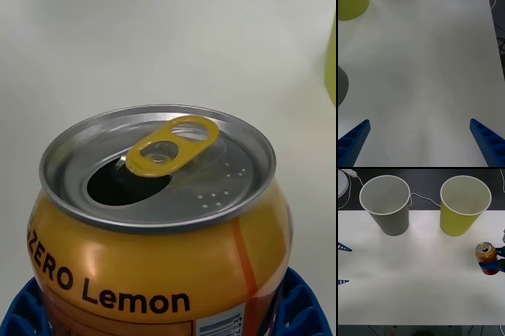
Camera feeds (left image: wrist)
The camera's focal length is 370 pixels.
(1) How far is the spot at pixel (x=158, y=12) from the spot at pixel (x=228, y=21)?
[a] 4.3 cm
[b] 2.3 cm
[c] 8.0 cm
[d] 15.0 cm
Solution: c
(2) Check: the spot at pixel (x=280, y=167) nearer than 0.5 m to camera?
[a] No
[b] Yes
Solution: b
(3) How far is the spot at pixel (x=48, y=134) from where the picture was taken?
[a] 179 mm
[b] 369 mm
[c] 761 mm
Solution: b
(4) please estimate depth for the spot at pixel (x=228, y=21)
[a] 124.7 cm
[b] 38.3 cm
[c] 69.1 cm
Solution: b
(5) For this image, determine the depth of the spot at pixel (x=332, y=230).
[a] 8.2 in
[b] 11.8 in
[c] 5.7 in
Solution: b
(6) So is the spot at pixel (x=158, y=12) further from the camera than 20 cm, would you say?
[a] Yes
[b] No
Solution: a
